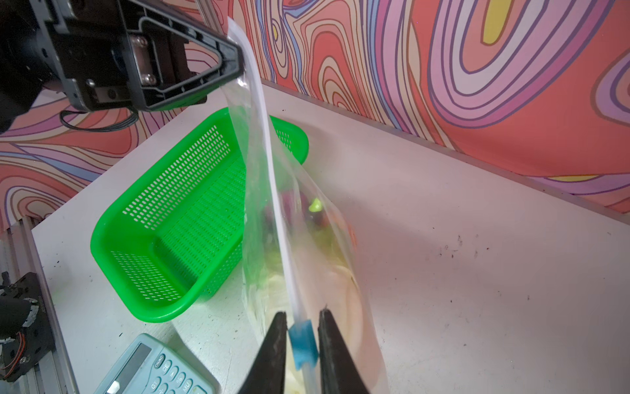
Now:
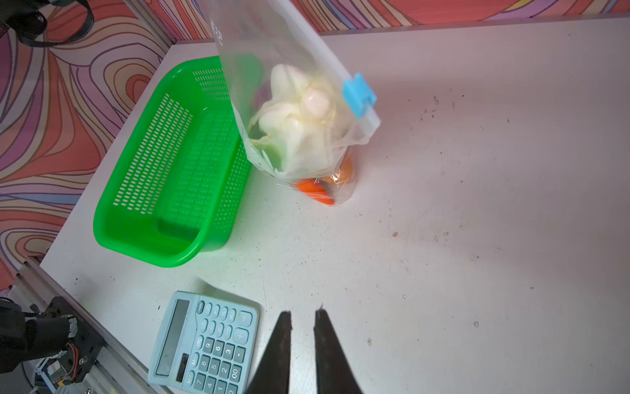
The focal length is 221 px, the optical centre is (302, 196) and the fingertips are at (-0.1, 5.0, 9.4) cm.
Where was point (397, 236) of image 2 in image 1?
[382, 376]
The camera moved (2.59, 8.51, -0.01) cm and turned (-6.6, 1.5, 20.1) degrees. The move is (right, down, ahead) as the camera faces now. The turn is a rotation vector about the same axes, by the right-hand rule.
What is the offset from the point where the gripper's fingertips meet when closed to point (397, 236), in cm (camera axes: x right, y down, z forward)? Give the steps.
Same point in image 1: (382, 376)
Lens distortion: small, but non-square pixels can throw off triangulation
Depth ≈ 31.4 cm
Right of the camera ≈ 13.6 cm
Down from the camera ≈ 5.4 cm
From the fingertips = (right, down, depth) - fingertips = (13.6, 5.4, 31.4) - (-0.1, 5.0, 9.4) = (13.7, 0.4, 22.0) cm
Between the fingers? no
